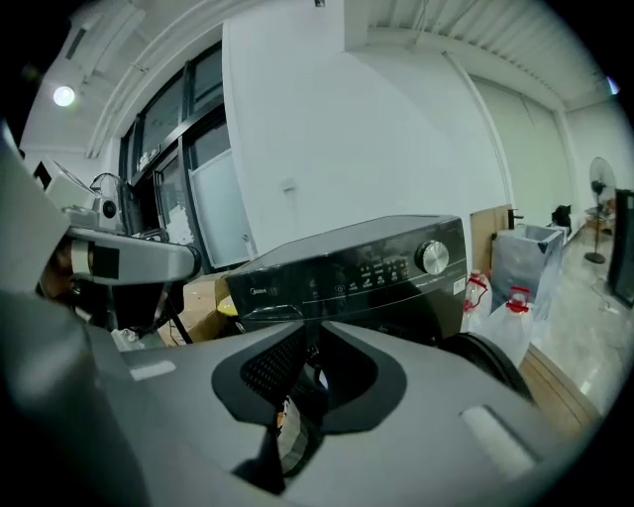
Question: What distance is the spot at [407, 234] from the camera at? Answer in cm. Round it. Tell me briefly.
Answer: The depth of the spot at [407, 234] is 26 cm.

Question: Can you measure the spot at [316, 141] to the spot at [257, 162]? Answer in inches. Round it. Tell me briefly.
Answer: A string stretched from the spot at [316, 141] to the spot at [257, 162] would measure 18 in.

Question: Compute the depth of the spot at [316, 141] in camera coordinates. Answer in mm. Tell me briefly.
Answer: The spot at [316, 141] sits 925 mm from the camera.

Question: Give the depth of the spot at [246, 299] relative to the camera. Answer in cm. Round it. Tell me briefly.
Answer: From the viewpoint of this photo, the spot at [246, 299] is 35 cm away.

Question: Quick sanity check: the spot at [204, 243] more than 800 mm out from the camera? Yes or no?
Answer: yes

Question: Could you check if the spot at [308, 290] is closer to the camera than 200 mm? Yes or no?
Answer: no

